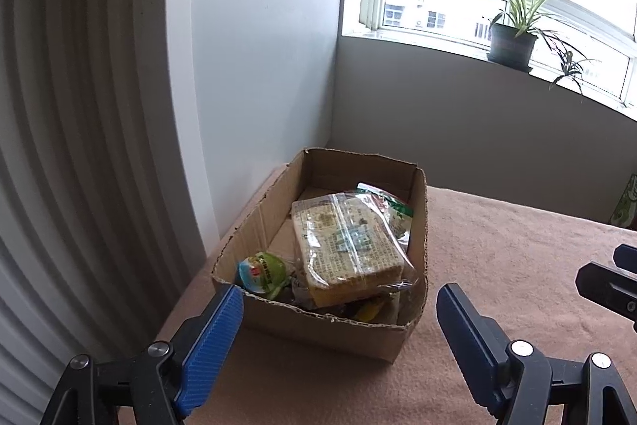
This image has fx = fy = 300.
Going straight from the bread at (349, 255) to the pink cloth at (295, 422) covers 14.0 cm.
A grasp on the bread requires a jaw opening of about 8.2 cm.
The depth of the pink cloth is 18.1 cm.
